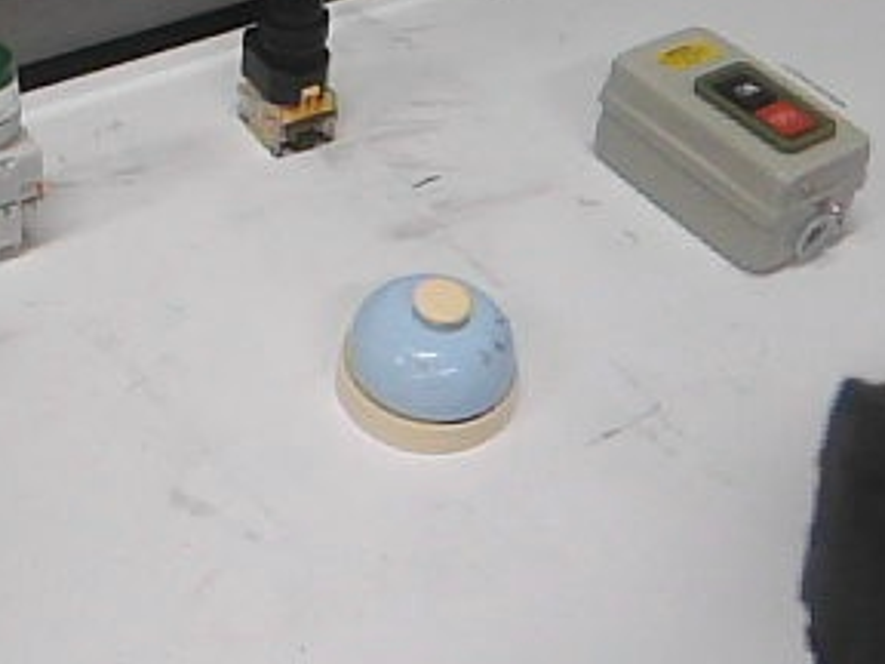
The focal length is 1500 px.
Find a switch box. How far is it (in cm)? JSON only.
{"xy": [748, 155], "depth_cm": 57.5}
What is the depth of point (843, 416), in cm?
10.6
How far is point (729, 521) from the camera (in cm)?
49.6
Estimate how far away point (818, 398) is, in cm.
54.4
